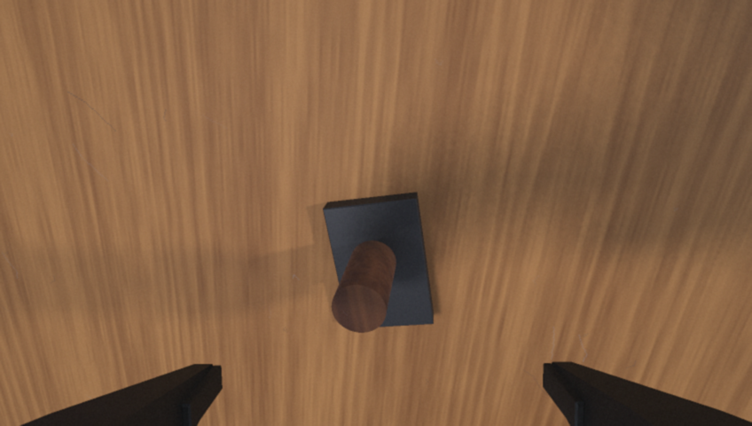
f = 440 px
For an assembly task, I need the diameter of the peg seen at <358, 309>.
2 centimetres.

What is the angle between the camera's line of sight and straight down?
22°.

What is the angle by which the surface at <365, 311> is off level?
0°.

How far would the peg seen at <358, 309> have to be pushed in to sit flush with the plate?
4 centimetres.

